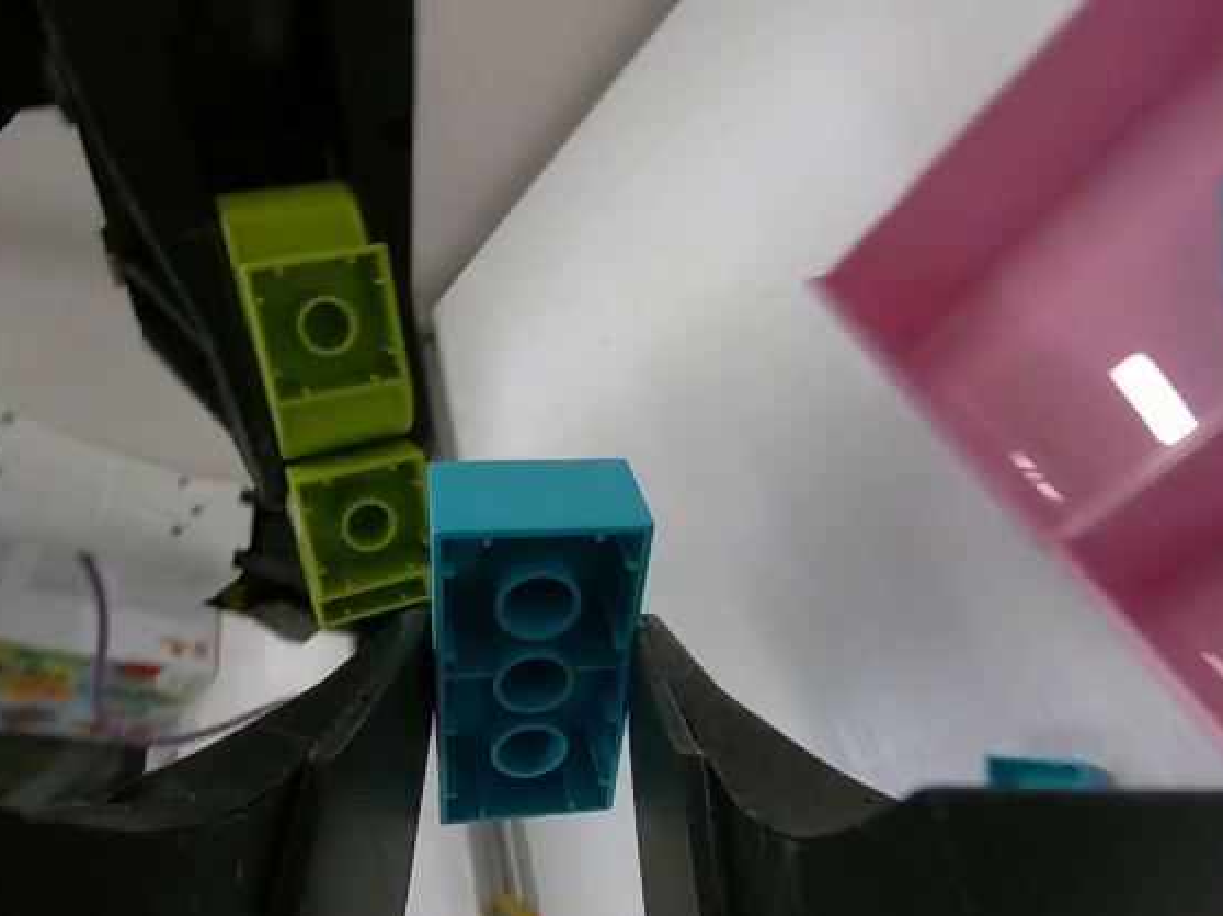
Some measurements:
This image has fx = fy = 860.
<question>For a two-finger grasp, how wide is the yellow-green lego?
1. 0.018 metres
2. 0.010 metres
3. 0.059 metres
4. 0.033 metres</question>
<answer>4</answer>
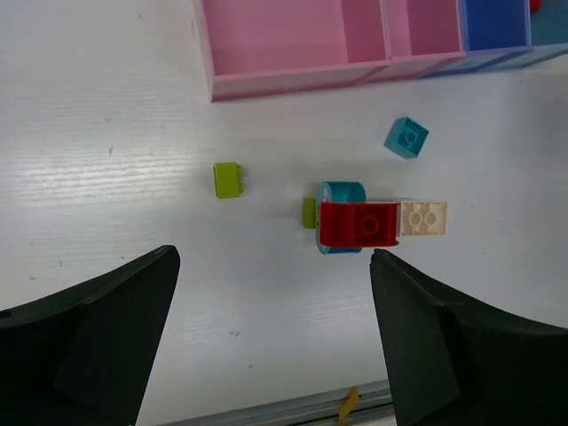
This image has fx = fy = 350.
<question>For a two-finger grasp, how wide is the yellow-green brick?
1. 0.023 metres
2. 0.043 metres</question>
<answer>1</answer>
